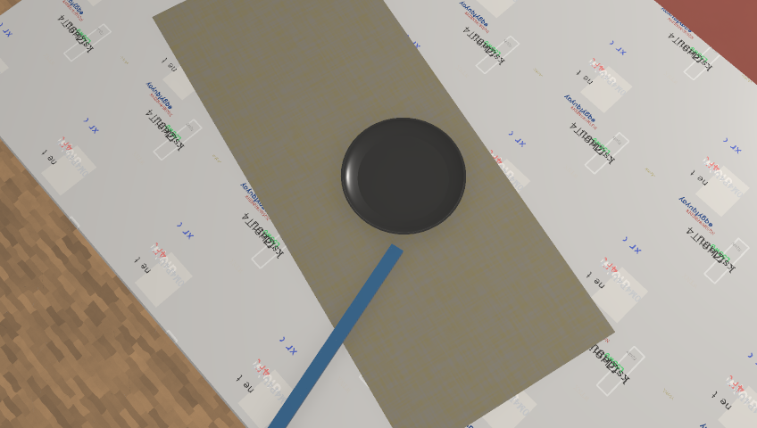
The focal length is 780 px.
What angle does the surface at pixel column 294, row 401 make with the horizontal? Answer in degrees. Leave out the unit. 1
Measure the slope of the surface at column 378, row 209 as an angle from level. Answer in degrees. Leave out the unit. 2
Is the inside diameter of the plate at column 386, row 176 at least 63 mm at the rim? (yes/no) yes
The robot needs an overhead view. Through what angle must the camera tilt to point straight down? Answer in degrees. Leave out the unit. 18
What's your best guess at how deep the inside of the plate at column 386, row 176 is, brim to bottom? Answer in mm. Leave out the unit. 10
